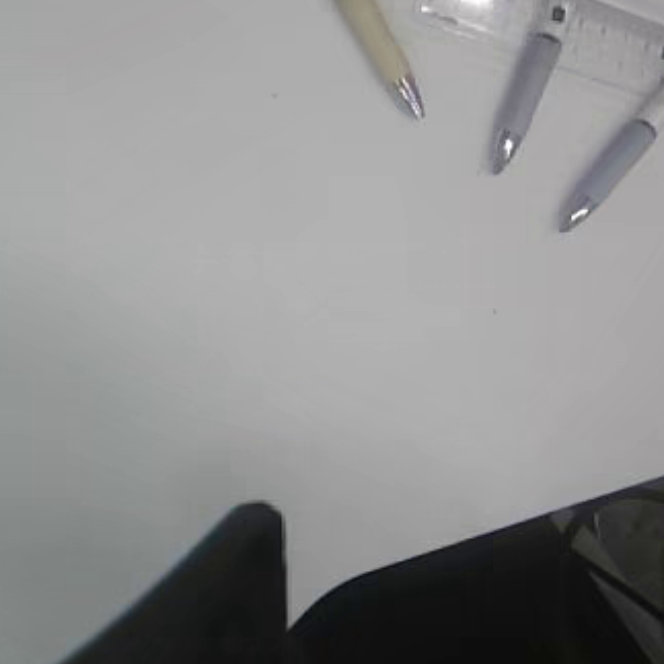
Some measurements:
remaining stroke from the jaw tips to the pen at column 366, row 27 ... 26.5 centimeters
L/R offset from the gripper to the pen at column 366, row 27 ... 3.8 centimeters left
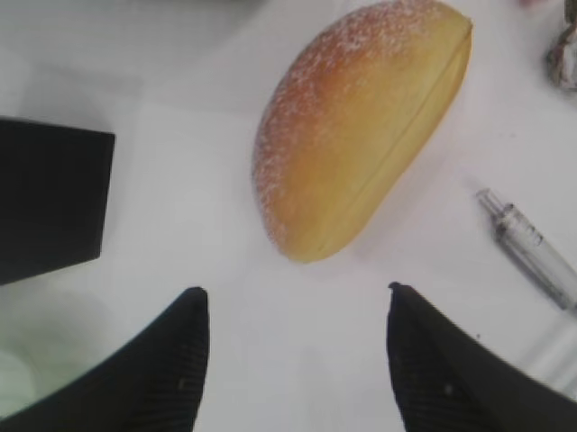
remaining stroke from the jaw tips to the pen at column 526, row 245 ... 6.8 centimeters
L/R offset from the gripper to the pen at column 526, row 245 ... 9.6 centimeters right
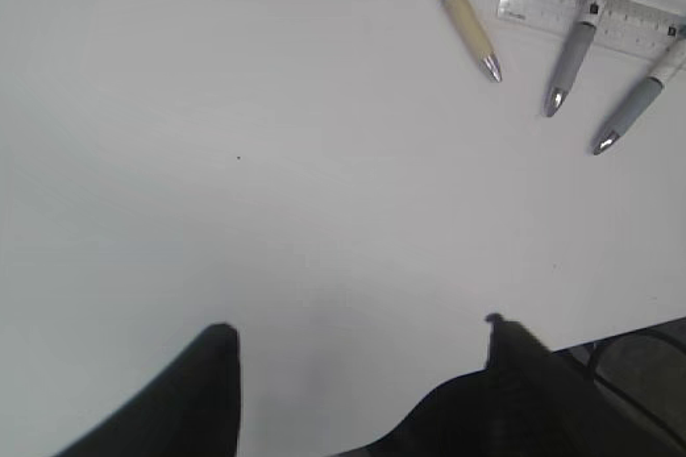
remaining stroke from the jaw tips to the ruler at column 545, row 3 ... 28.5 centimeters
L/R offset from the gripper to the pen at column 473, row 32 ... 6.2 centimeters right
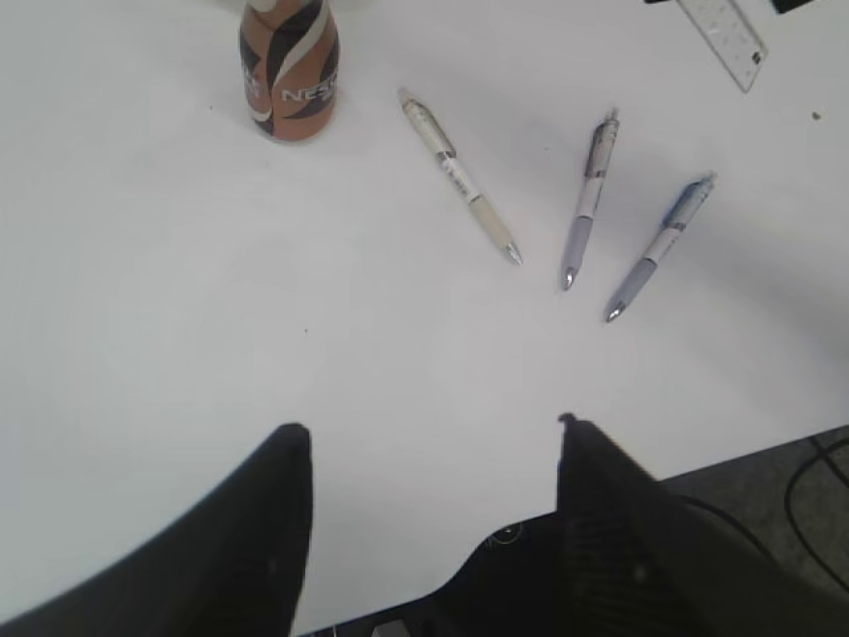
remaining stroke from the jaw tips to the pen at column 422, row 120 ... 36.9 centimeters
L/R offset from the gripper to the bottle at column 287, row 36 ... 7.6 centimeters left
